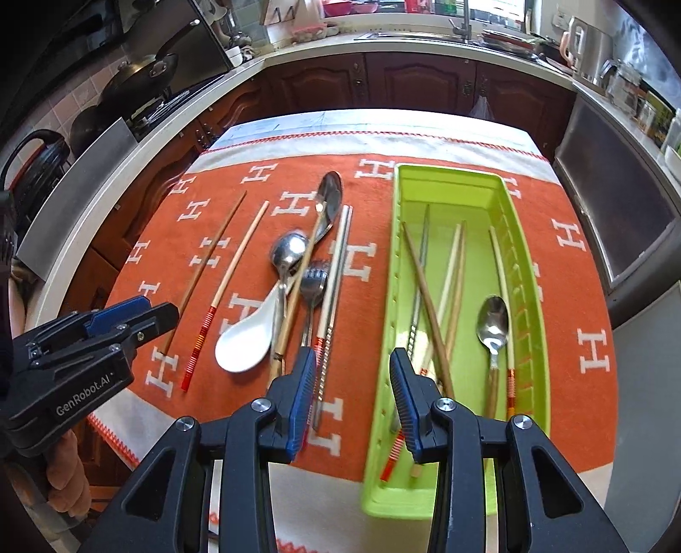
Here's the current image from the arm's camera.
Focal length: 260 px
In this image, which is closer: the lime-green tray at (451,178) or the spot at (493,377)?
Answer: the spot at (493,377)
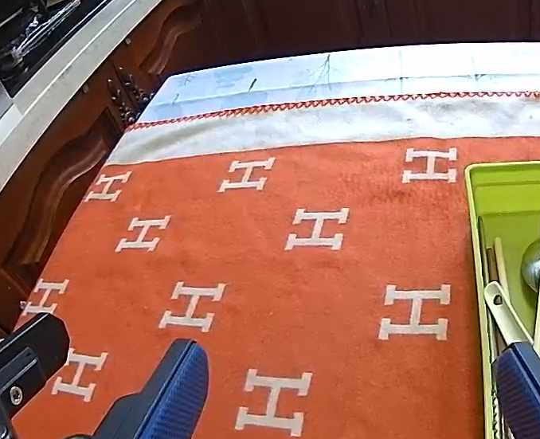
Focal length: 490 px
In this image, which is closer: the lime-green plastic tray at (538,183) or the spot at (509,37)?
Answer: the lime-green plastic tray at (538,183)
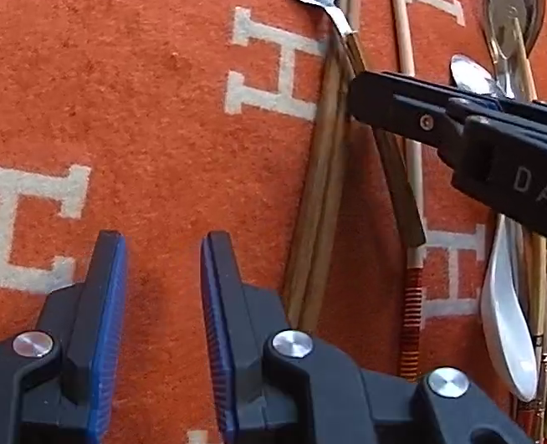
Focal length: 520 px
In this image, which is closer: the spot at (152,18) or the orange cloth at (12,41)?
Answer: the orange cloth at (12,41)
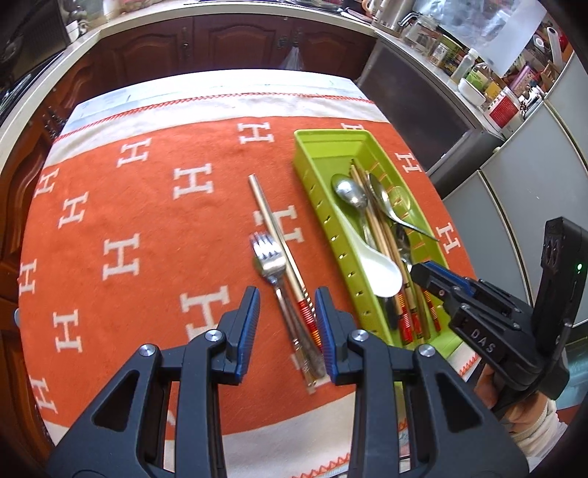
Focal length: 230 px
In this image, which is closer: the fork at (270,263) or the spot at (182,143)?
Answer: the fork at (270,263)
